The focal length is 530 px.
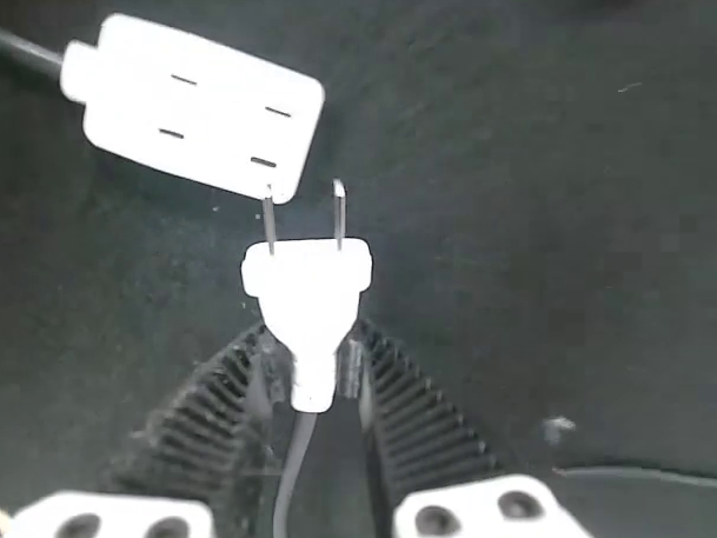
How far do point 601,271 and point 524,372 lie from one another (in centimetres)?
4.2

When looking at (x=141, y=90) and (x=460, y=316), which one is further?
(x=460, y=316)

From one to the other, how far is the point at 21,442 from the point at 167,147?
100mm

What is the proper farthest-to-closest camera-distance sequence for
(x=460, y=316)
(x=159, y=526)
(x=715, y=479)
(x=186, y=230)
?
(x=715, y=479) → (x=460, y=316) → (x=186, y=230) → (x=159, y=526)

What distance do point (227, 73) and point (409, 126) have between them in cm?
5.2

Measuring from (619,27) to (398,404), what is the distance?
0.423ft

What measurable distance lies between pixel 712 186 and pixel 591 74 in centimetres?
6.0

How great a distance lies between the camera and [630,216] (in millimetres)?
174

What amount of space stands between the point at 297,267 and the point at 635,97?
0.120m

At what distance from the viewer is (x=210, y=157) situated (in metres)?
0.128

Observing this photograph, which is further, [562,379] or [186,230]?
[562,379]

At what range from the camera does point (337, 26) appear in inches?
5.51

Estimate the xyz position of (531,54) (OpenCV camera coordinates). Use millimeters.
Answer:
(49, -61, 152)

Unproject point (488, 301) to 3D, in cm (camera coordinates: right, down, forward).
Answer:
(4.2, 1.1, 17.2)

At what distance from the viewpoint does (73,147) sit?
136 mm

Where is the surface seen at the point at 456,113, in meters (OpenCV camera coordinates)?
(0.028, -0.044, 0.153)

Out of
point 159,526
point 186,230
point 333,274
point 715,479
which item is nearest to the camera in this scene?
point 159,526

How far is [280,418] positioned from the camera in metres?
0.169

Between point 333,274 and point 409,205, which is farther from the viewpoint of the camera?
point 409,205

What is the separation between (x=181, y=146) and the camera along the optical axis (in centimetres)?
12.7

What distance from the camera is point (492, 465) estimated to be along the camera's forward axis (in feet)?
0.281

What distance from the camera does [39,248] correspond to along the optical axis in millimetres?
142

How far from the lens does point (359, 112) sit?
0.147 meters
